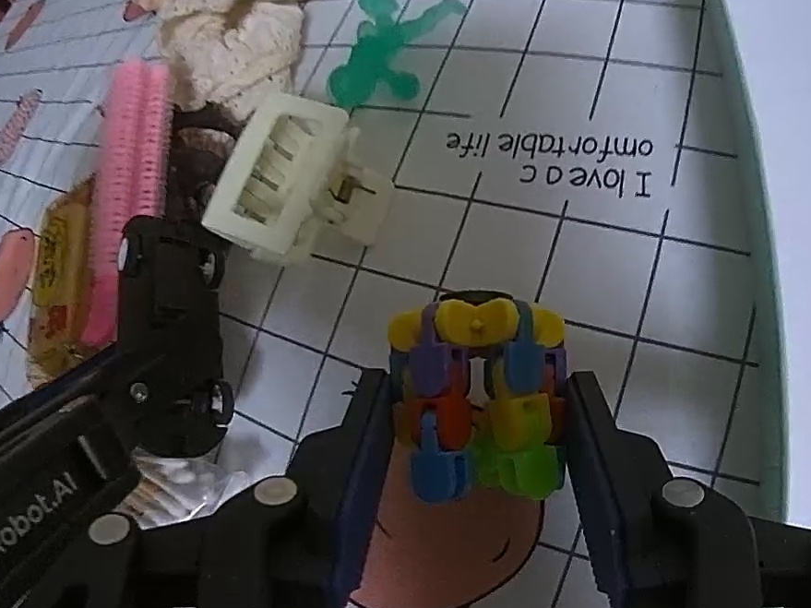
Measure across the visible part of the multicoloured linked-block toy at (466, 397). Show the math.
Actual size ≈ 3.2 cm
Opposite edges: (396, 399), (559, 395)
Size in the image = sqrt((559 - 396)^2 + (399 - 395)^2) = 163 px
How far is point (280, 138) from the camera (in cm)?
16.4
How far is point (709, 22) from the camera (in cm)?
16.9
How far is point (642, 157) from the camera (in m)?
0.159
